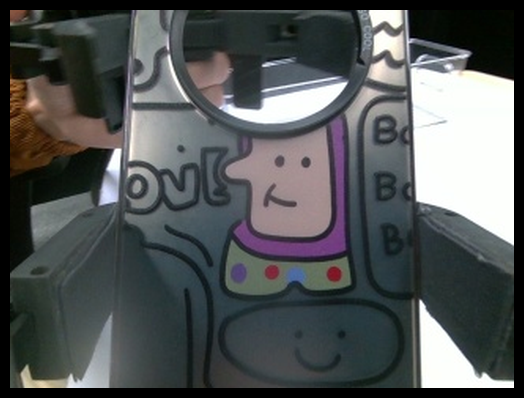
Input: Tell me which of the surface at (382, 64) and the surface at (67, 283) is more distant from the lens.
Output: surface at (382, 64)
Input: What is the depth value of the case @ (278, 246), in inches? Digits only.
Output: 3.1
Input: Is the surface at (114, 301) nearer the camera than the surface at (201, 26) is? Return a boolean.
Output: True
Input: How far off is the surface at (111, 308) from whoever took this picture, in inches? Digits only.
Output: 3.2
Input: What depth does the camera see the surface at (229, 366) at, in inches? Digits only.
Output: 3.0
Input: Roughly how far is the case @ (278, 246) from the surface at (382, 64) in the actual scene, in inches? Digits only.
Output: 2.0
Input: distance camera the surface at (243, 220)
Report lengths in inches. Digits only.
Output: 3.1
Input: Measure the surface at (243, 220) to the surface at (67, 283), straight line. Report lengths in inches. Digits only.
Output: 1.5
